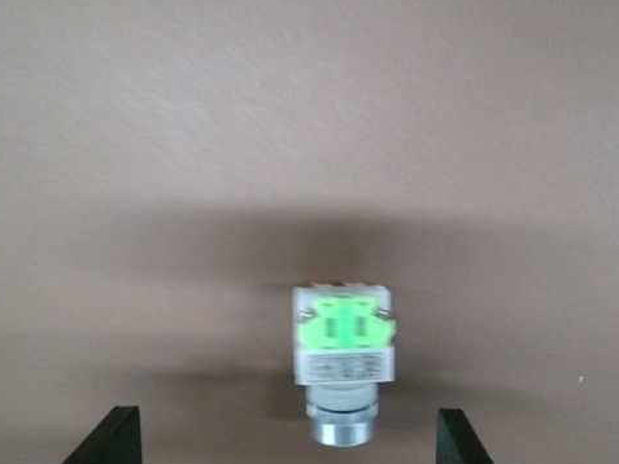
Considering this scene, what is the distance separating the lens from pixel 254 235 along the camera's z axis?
21.4 centimetres

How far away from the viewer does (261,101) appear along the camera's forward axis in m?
0.207

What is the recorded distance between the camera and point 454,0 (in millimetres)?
206

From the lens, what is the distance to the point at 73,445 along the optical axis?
0.222 m

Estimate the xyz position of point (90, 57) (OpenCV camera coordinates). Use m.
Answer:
(-0.088, -0.070, 0.203)

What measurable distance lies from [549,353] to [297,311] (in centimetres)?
12.0

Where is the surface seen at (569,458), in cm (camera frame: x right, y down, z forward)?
(12.2, 10.7, 23.3)

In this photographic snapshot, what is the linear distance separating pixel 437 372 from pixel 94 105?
18.6 cm

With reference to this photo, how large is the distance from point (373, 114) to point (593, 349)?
148 millimetres

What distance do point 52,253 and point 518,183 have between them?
0.657 feet

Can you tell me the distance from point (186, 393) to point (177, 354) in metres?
0.018

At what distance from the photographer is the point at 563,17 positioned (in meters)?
0.208

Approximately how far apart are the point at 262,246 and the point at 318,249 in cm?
2.4

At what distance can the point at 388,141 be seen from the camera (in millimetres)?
212

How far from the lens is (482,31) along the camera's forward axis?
0.208m

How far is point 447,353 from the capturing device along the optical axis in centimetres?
22.4

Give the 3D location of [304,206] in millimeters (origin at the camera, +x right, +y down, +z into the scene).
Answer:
(-2, -11, 213)

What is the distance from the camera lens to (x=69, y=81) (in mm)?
203
